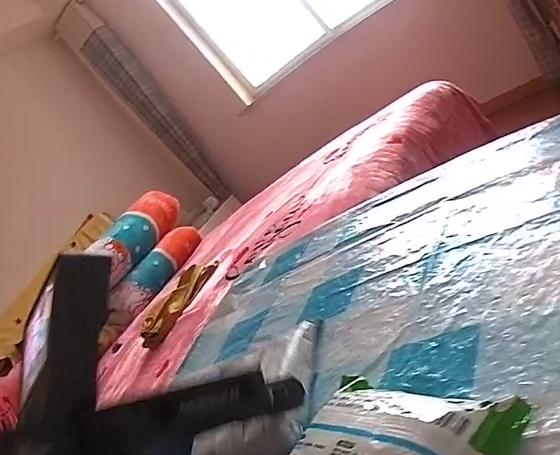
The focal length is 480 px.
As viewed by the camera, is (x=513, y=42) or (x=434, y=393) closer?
(x=434, y=393)

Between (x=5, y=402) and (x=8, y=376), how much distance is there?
6.35 inches

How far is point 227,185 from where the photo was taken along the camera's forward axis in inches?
136.53

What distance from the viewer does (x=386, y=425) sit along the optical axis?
16.2 cm

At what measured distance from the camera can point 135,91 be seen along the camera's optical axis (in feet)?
10.545

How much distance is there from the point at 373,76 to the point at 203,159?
132.6 cm

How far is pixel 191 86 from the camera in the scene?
320.8cm

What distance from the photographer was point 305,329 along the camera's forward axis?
337mm

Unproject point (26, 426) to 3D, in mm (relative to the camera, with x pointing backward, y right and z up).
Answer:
(-152, -101, -65)

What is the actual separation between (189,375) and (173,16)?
305.7cm

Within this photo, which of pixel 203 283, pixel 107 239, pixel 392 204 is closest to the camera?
pixel 392 204

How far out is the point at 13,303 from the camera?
2.338 metres

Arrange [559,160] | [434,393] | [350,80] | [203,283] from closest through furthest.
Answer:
1. [434,393]
2. [559,160]
3. [203,283]
4. [350,80]

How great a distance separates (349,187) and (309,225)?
130 mm

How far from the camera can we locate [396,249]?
35.5 cm

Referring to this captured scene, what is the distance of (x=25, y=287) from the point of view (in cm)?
245.1

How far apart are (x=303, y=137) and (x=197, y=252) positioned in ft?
3.721

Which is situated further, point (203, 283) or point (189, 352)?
point (203, 283)

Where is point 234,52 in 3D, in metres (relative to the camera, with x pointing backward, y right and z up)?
(-3.094, -0.356, 1.190)

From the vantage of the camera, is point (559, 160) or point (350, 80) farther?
point (350, 80)

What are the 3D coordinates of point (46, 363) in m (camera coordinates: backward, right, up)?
(-0.171, -0.097, -0.047)

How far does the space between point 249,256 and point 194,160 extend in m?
2.287

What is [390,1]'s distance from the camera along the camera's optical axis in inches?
96.14
